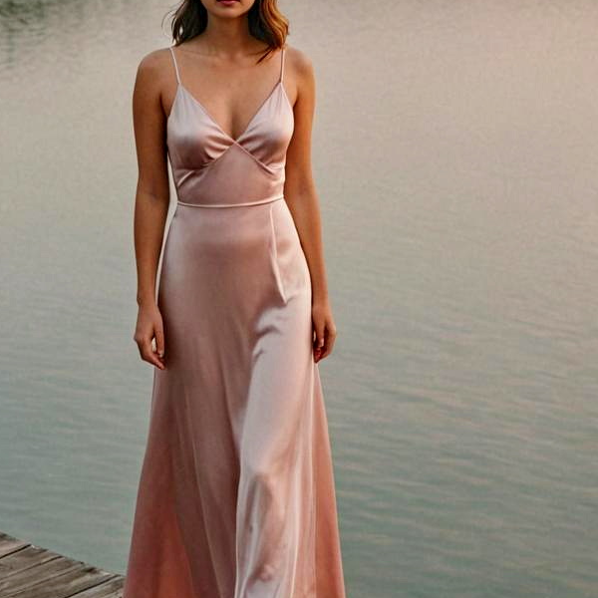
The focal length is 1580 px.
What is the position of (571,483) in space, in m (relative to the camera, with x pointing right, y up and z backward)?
(1.26, -0.85, -7.41)

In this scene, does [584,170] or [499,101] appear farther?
[499,101]

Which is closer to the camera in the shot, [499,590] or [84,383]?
[499,590]

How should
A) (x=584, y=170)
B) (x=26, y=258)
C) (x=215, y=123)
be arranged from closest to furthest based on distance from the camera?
(x=215, y=123) → (x=26, y=258) → (x=584, y=170)

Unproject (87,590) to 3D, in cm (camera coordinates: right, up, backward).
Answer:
(-65, -90, -487)

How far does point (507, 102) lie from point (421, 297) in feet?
30.1

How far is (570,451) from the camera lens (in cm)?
778

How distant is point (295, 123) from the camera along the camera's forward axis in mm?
3900

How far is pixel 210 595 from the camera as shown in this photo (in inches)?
164

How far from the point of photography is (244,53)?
3.86 meters

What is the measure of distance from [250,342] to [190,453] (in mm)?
356

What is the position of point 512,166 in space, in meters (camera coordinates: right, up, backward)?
(2.05, 1.27, -15.24)

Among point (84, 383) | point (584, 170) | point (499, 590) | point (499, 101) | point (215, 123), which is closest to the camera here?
point (215, 123)

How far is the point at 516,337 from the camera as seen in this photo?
9610 mm

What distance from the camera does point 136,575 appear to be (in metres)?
4.13

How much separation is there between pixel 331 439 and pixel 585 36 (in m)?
18.7

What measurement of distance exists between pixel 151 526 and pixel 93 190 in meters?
10.2

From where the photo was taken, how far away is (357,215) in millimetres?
12969

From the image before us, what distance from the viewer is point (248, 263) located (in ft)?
12.7

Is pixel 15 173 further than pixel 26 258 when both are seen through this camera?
Yes

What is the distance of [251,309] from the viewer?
3885 millimetres

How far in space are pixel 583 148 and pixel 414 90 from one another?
4235mm

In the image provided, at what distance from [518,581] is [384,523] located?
26.8 inches
